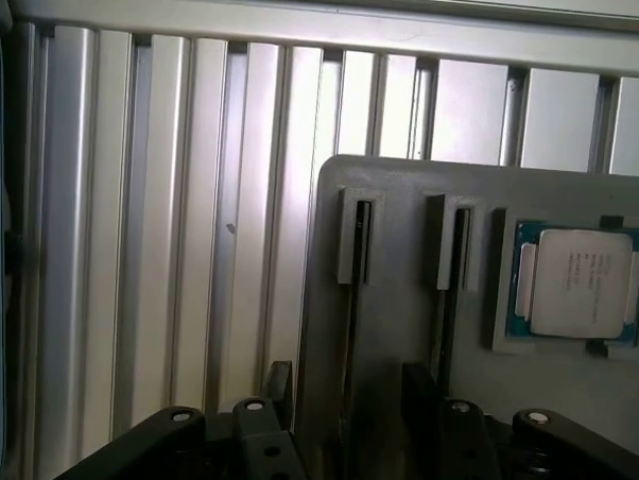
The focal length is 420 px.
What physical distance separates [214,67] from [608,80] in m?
0.17

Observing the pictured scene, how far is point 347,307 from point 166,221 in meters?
0.09

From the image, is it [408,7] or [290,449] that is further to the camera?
[408,7]

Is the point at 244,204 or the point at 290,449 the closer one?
the point at 290,449

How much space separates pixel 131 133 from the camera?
0.18 m

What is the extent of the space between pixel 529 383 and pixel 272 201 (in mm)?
135

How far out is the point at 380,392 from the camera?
0.17 meters

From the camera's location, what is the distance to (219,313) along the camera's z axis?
185 mm

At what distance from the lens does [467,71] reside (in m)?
0.18

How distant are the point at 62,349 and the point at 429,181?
175mm

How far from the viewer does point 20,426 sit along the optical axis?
0.590 feet

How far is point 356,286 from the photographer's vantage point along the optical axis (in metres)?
0.17

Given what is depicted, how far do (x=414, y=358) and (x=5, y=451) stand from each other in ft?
0.53

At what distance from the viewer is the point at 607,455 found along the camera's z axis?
0.08 metres

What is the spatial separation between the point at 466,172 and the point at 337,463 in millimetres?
134

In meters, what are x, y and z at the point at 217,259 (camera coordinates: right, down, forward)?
(-0.045, 0.009, 0.185)

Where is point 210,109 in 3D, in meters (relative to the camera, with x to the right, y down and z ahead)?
(-0.047, -0.056, 0.180)

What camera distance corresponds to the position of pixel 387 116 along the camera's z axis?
0.18 m

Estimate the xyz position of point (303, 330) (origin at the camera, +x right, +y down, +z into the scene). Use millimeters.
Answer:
(-7, 40, 183)

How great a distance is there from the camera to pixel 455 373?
175 mm
